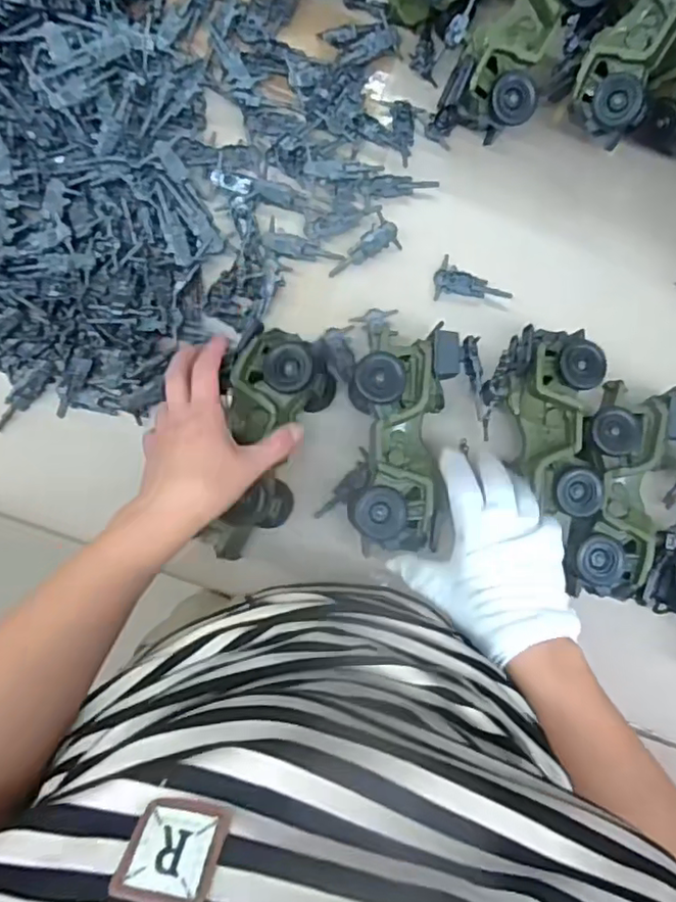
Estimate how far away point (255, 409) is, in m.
0.491
